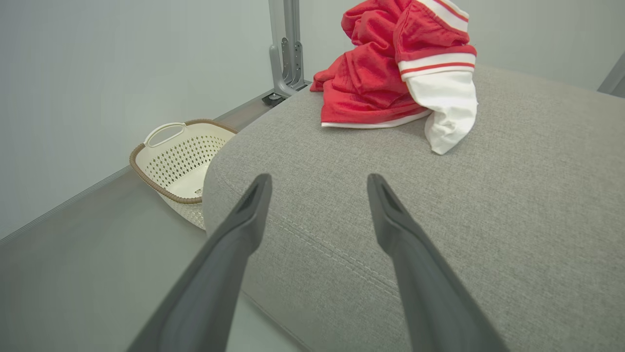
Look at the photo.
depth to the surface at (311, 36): 0.96 meters
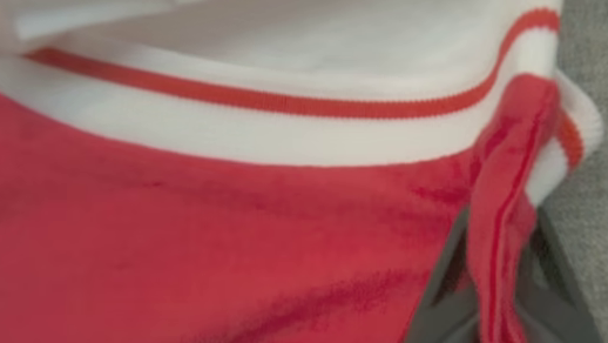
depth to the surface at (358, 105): 0.12 meters
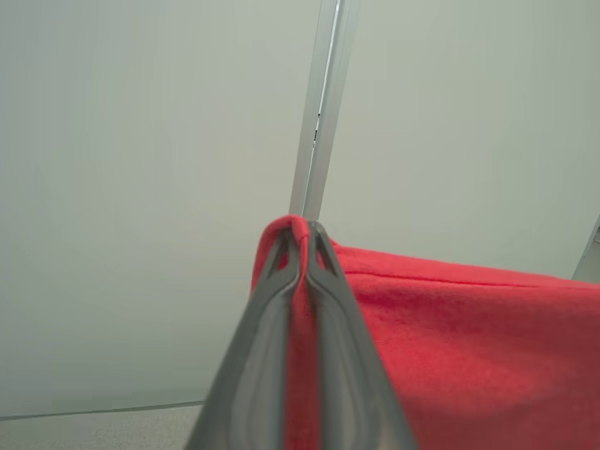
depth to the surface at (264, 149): 0.62 meters
